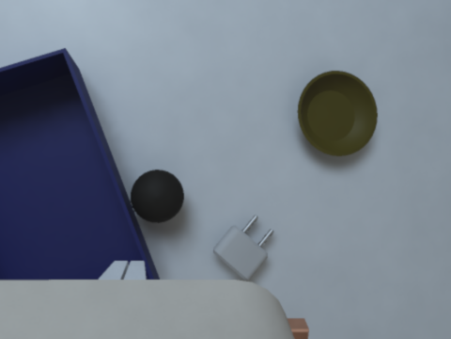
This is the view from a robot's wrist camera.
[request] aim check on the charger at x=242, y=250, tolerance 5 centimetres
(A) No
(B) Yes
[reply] A
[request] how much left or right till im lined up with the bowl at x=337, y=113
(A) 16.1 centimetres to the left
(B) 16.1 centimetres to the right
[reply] B
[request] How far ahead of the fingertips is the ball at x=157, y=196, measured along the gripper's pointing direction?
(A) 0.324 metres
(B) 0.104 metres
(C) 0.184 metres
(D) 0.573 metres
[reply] B
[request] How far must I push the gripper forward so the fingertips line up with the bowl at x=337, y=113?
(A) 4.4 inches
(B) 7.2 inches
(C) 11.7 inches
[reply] B
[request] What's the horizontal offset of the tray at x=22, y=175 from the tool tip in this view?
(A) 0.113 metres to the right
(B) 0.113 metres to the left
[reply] B
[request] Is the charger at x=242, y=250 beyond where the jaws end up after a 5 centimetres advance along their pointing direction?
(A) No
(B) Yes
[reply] B
